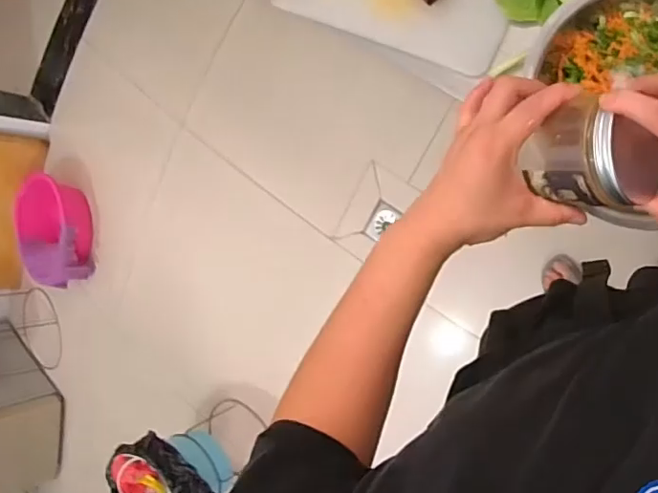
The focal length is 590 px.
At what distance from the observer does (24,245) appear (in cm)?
225.5

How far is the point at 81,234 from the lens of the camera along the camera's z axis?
209.4cm

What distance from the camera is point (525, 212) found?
40.9 cm

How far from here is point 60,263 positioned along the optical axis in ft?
7.144

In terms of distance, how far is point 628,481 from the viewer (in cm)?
21.3

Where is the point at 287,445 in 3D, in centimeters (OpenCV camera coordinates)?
(-3.7, 13.8, 40.0)

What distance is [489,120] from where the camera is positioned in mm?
397

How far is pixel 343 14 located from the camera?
72.0 centimetres

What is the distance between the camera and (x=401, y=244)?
16.07 inches

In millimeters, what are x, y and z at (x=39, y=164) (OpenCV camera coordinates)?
(-1423, -321, 2543)

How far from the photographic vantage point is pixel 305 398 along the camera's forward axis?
418 mm

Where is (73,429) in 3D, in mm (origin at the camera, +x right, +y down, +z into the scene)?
(-1333, 880, 2619)

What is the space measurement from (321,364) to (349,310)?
0.147 ft
